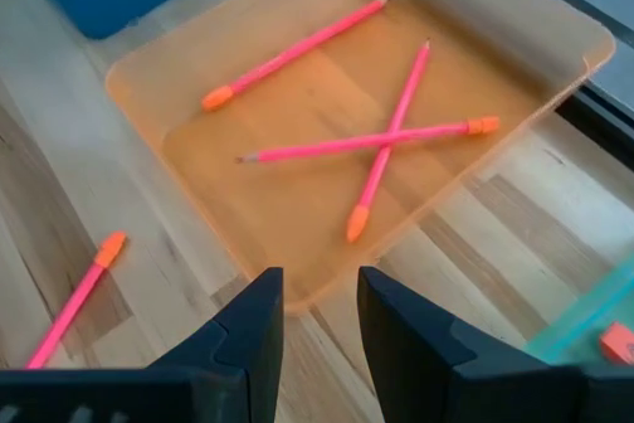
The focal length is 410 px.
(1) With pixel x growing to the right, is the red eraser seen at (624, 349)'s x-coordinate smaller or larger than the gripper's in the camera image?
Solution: Larger.
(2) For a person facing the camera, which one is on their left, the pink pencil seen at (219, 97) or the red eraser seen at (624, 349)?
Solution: The red eraser.
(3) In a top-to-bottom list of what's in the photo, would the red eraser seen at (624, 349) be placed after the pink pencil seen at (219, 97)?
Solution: Yes.
